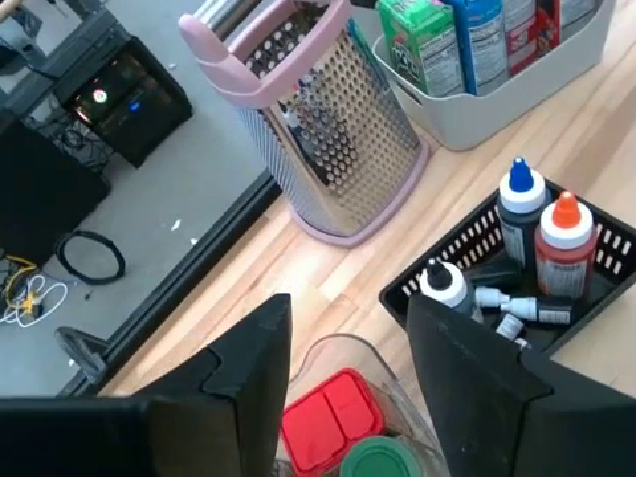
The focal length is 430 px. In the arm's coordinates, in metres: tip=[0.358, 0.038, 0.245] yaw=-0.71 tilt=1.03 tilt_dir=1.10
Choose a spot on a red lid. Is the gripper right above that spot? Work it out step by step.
Red lid: at (334, 416)
Spot straight below the gripper: (465, 469)
Gap right in the image ≈ -0.066 m
Gap up in the image ≈ 0.022 m
Image right, in the arm's axes = (cos(yaw), sin(yaw)) = (cos(-0.71), sin(-0.71)) = (0.758, -0.652)
Image up, in the arm's axes = (-sin(yaw), cos(yaw)) = (0.652, 0.758)
Move = gap right × image right + gap up × image up = -0.066 × (0.758, -0.652) + 0.022 × (0.652, 0.758) = (-0.036, 0.060) m
New position = tip + move = (0.358, 0.038) + (-0.036, 0.060) = (0.322, 0.098) m
Length of the move = √((-0.036)² + 0.060²) = 0.070 m
Lined up (within 0.02 m)? 0.070 ≥ 0.02, so no
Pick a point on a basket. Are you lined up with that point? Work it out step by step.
Basket: at (630, 252)
Spot straight below the gripper: (465, 469)
Gap right in the image ≈ 0.138 m
Gap up in the image ≈ 0.116 m
Image right, in the arm's axes = (cos(yaw), sin(yaw)) = (cos(-0.71), sin(-0.71)) = (0.758, -0.652)
Image up, in the arm's axes = (-sin(yaw), cos(yaw)) = (0.652, 0.758)
Move = gap right × image right + gap up × image up = 0.138 × (0.758, -0.652) + 0.116 × (0.652, 0.758) = (0.180, -0.002) m
New position = tip + move = (0.358, 0.038) + (0.180, -0.002) = (0.538, 0.036) m
Length of the move = √(0.180² + (-0.002)²) = 0.180 m
Lined up (within 0.02 m)? 0.180 ≥ 0.02, so no
